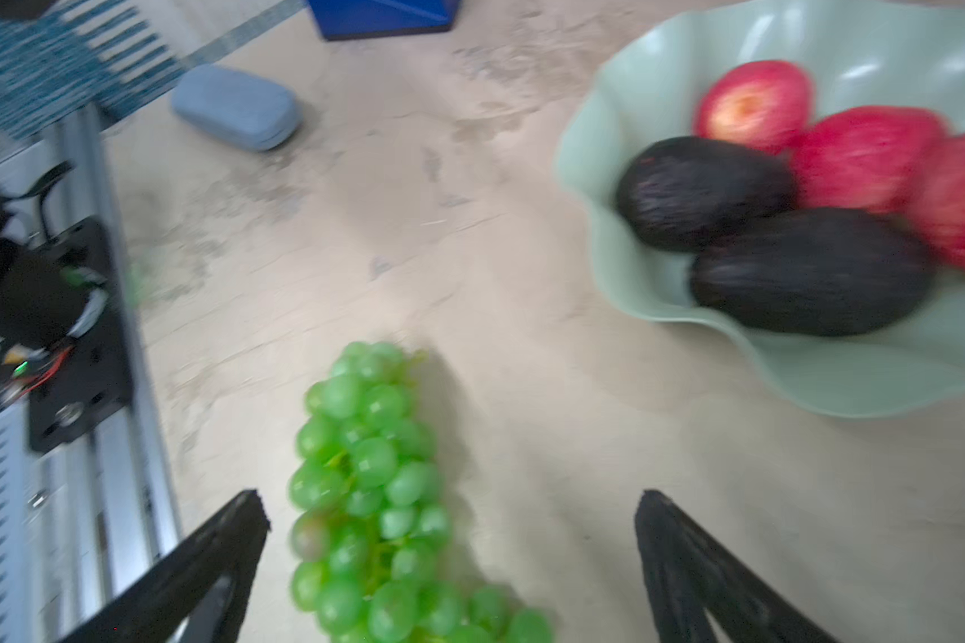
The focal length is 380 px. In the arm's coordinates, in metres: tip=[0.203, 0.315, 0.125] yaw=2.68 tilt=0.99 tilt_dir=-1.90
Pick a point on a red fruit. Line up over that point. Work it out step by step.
Red fruit: pixel (755, 105)
Where the gripper would land: (489, 522)
Gap right in the picture ≈ 0.157 m
Gap up in the picture ≈ 0.181 m
Picture right, in the arm's axes = (cos(yaw), sin(yaw)) = (cos(2.68), sin(2.68)) = (-0.895, 0.445)
Picture up, in the arm's axes = (-sin(yaw), cos(yaw)) = (-0.445, -0.895)
Move = gap right * picture right + gap up * picture up = 0.157 * (-0.895, 0.445) + 0.181 * (-0.445, -0.895) = (-0.221, -0.092) m
Goal = tip + move = (0.203, 0.315) + (-0.221, -0.092) = (-0.018, 0.223) m
Length of the move = sqrt((-0.221)^2 + (-0.092)^2) = 0.239 m
Lined up already (within 0.02 m)? 0.239 >= 0.02, so no
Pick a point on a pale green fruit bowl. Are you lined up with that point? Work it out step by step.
Pale green fruit bowl: pixel (879, 52)
Where the gripper would land: (489, 522)
Gap right in the picture ≈ 0.228 m
Gap up in the picture ≈ 0.206 m
Picture right, in the arm's axes = (cos(yaw), sin(yaw)) = (cos(2.68), sin(2.68)) = (-0.895, 0.445)
Picture up, in the arm's axes = (-sin(yaw), cos(yaw)) = (-0.445, -0.895)
Move = gap right * picture right + gap up * picture up = 0.228 * (-0.895, 0.445) + 0.206 * (-0.445, -0.895) = (-0.296, -0.083) m
Goal = tip + move = (0.203, 0.315) + (-0.296, -0.083) = (-0.093, 0.232) m
Length of the move = sqrt((-0.296)^2 + (-0.083)^2) = 0.307 m
Lined up (within 0.02 m)? 0.307 >= 0.02, so no
